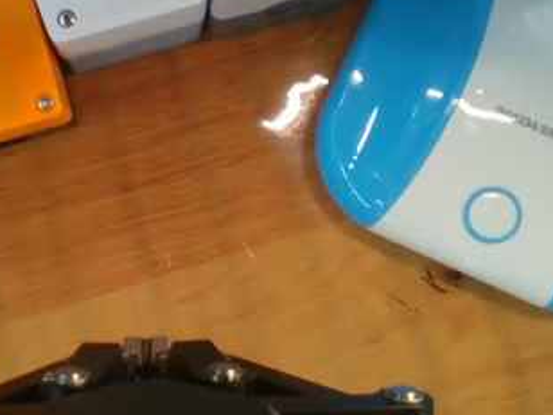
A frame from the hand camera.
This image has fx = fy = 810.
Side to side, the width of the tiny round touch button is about 2.5 cm.
